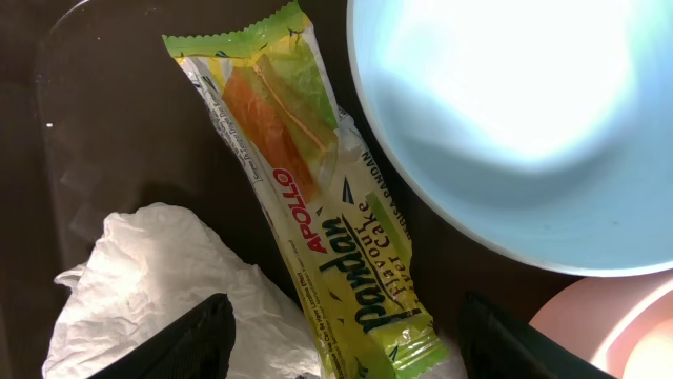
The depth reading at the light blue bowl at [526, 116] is 12.7 cm.
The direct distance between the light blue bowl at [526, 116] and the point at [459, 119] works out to 2.5 cm.
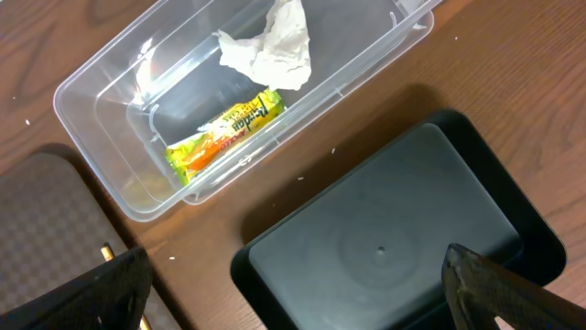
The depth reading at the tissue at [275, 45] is 28.8 cm.
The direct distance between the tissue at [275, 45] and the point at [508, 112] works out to 24.7 cm.
